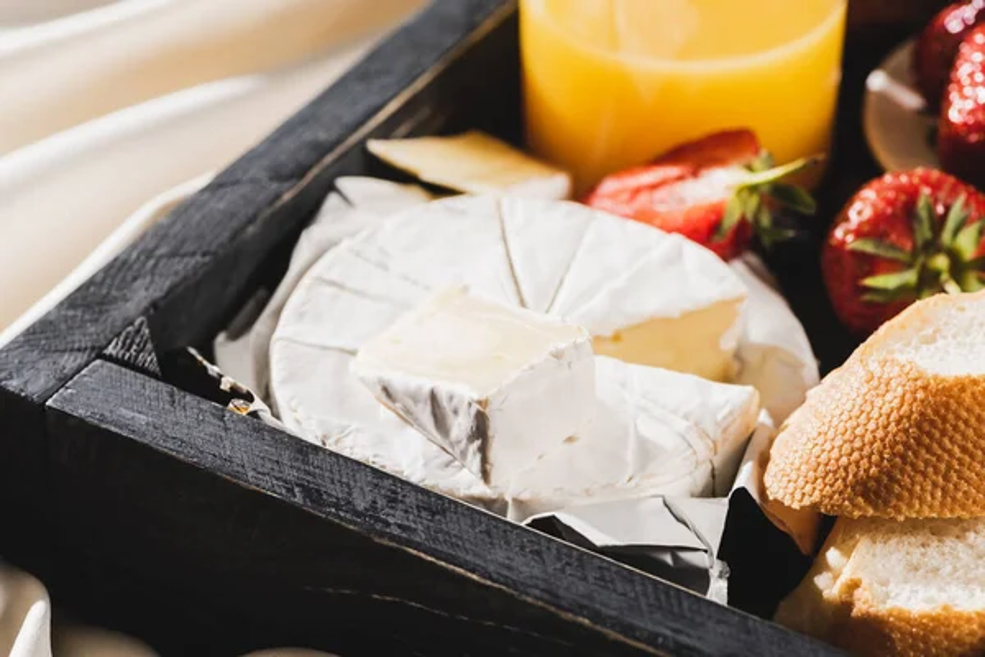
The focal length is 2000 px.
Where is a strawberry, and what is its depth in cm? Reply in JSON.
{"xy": [708, 192], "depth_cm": 45.7}
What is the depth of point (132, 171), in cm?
50.8
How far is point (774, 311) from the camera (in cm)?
44.8
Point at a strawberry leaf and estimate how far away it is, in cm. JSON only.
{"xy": [778, 171], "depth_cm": 45.1}
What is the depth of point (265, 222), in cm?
43.8
